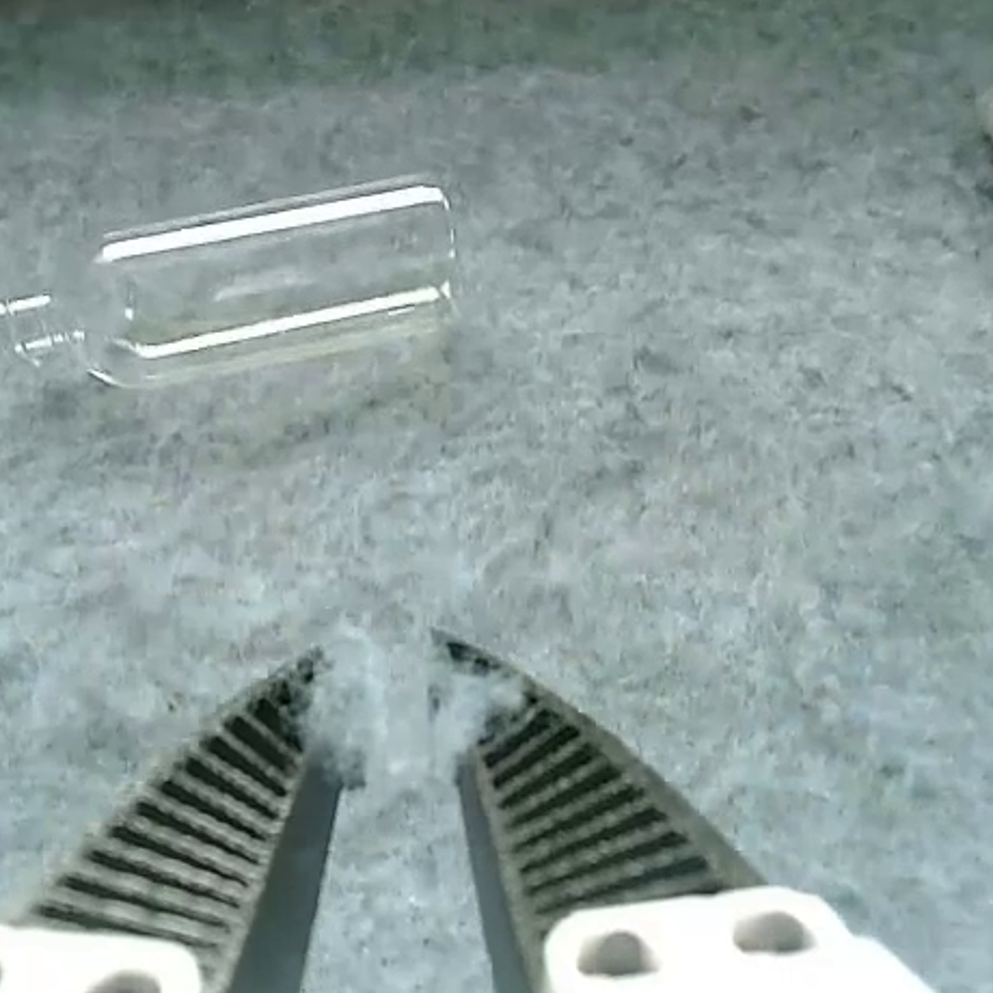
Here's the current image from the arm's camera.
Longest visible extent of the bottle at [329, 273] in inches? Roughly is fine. Judging from the image, the bottle at [329, 273] is about 5 in long.
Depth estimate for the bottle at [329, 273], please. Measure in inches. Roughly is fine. The bottle at [329, 273] appears at a camera distance of 11 in.
